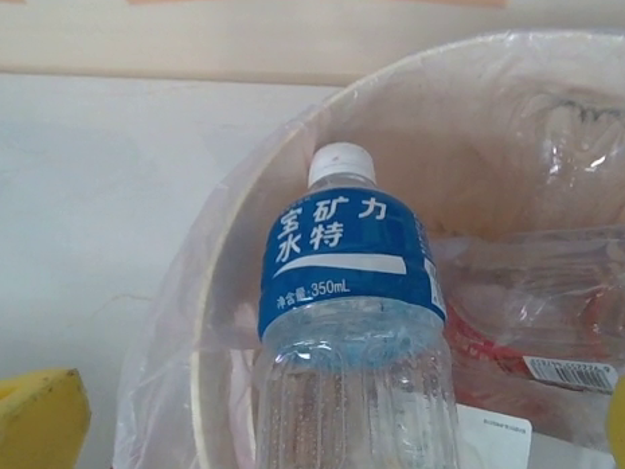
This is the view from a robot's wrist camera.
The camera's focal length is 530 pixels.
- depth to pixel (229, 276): 21 cm
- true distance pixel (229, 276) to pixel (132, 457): 7 cm
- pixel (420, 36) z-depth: 54 cm
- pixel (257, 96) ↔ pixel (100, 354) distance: 34 cm
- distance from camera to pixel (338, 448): 16 cm
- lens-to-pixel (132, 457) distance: 17 cm
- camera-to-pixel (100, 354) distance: 52 cm
